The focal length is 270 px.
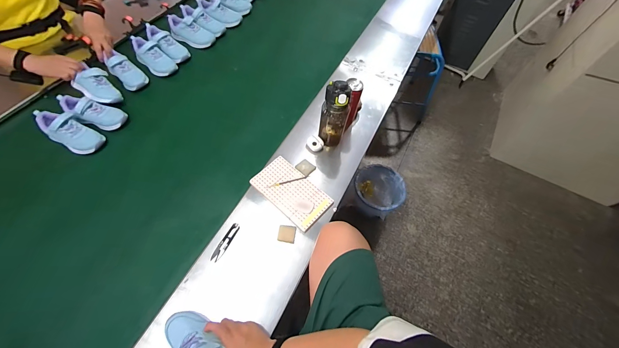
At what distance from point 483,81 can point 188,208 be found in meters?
2.35

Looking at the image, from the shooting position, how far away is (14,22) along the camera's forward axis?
3.060 ft

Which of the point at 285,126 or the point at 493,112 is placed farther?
the point at 493,112

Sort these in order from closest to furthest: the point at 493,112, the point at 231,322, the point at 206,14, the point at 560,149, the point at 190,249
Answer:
the point at 231,322
the point at 190,249
the point at 206,14
the point at 560,149
the point at 493,112

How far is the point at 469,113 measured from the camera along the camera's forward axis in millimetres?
2045

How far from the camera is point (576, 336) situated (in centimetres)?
134.0

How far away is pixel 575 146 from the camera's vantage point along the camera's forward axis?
5.145 feet

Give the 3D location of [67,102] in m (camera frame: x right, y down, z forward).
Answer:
(-0.742, -0.221, 0.834)

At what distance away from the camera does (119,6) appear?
3.799 ft

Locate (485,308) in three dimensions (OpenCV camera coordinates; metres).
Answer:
(0.884, 0.674, 1.367)

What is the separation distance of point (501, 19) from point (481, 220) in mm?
1381

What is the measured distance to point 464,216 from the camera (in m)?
1.61

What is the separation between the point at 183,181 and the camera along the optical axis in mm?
790

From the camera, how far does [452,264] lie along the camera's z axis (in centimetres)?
145.1

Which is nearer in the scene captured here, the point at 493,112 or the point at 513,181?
the point at 513,181

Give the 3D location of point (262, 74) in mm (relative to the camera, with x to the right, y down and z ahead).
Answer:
(-180, -381, 1046)

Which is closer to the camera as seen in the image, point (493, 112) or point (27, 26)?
point (27, 26)

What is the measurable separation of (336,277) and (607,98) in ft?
5.52

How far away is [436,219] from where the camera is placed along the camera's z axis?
62.14 inches

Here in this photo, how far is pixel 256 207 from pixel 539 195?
1.78m

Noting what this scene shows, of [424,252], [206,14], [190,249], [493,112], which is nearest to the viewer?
[190,249]

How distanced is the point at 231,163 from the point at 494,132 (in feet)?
6.27

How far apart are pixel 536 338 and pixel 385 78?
4.775ft
